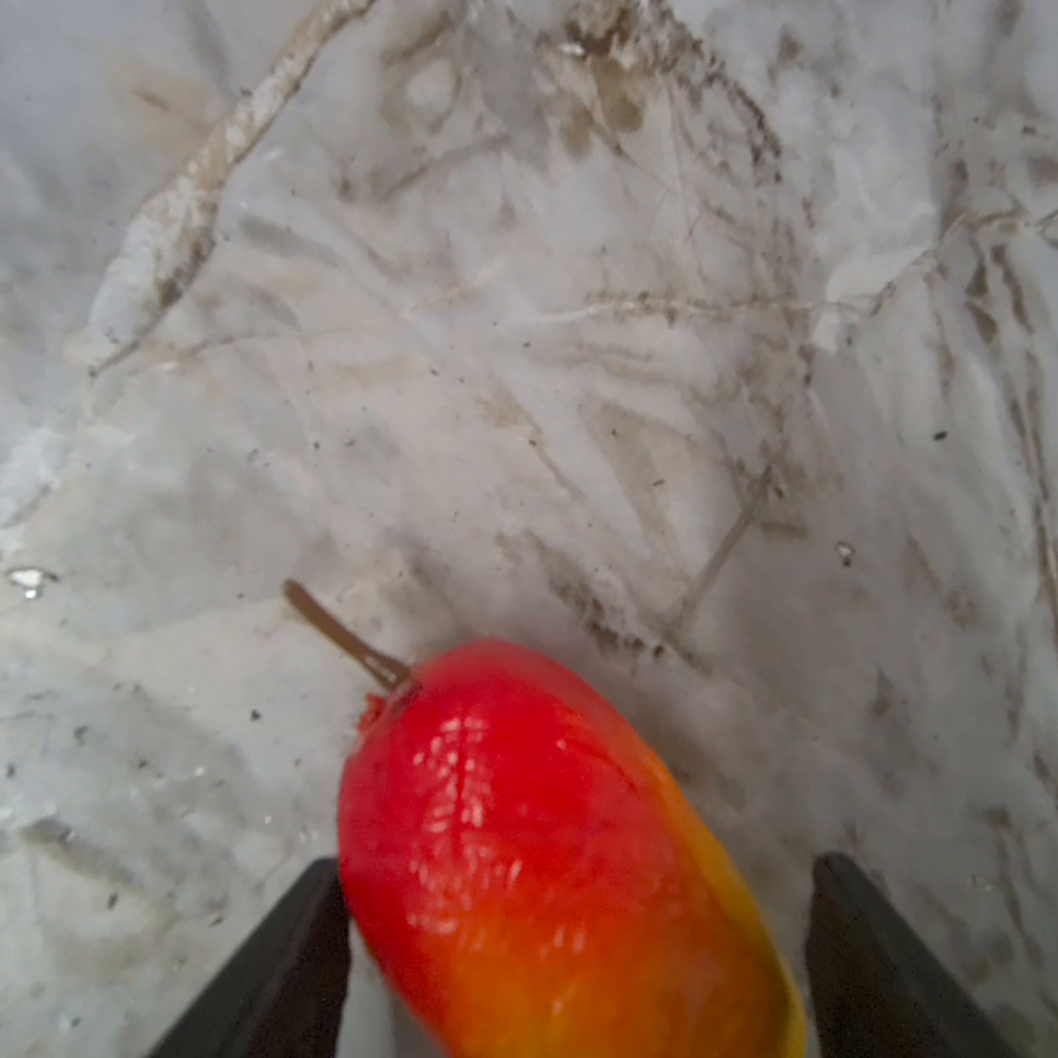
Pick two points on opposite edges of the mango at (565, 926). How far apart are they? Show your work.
Actual size: about 3.9 cm
Endpoints: (423, 1025), (707, 829)
Apparent size = sqrt((707 - 423)^2 + (1025 - 829)^2) = 345 px
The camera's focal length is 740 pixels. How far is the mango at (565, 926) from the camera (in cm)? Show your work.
Distance = focal length * actual size / apparent size = 740 * 3.9 / 345 = 8.4 cm
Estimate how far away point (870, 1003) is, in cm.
7.5
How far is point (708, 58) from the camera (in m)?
0.126
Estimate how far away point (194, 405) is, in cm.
10.7
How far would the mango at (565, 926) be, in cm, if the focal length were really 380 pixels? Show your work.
Distance = focal length * actual size / apparent size = 380 * 3.9 / 345 = 4.3 cm
